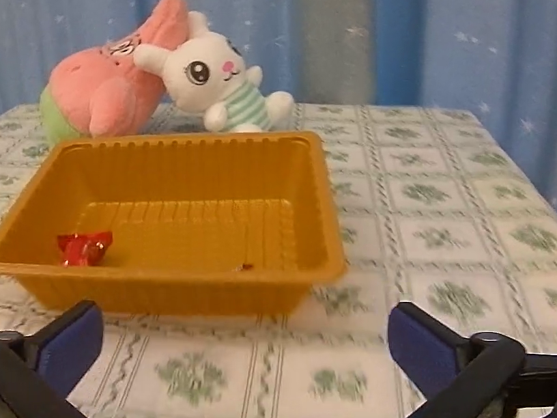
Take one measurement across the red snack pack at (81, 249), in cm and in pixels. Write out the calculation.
Actual size: about 4.2 cm
Edge pixels: (60, 251), (109, 247)
Size in pixels = sqrt((109 - 60)^2 + (251 - 247)^2) = 49 px
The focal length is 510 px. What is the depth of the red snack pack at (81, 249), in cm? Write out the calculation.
Distance = focal length * actual size / size in pixels = 510 * 4.2 / 49 = 43.7 cm
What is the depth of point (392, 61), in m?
0.814
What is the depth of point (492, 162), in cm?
57.8
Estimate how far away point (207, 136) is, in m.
0.502
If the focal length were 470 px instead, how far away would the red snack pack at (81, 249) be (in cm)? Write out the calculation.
Distance = focal length * actual size / size in pixels = 470 * 4.2 / 49 = 40.3 cm
